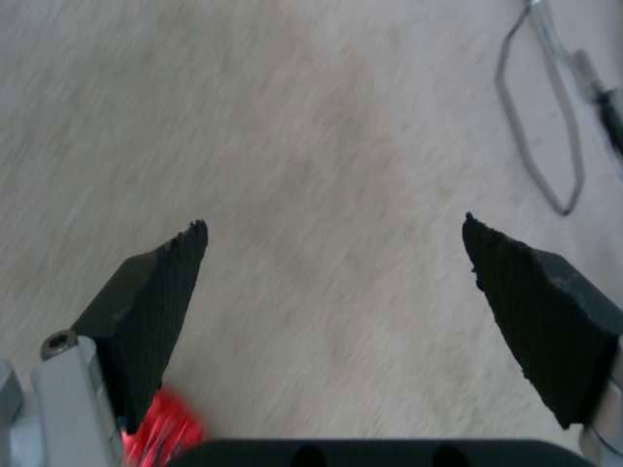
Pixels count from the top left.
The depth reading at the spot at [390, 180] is 441 millimeters.
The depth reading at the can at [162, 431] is 224 millimeters.
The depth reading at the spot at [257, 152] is 346 millimeters.
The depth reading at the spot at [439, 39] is 577 millimeters.
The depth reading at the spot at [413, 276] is 427 millimeters.
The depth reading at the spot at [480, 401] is 438 millimeters.
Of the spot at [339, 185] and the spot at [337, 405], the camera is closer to the spot at [337, 405].
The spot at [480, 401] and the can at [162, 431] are 408 millimeters apart.
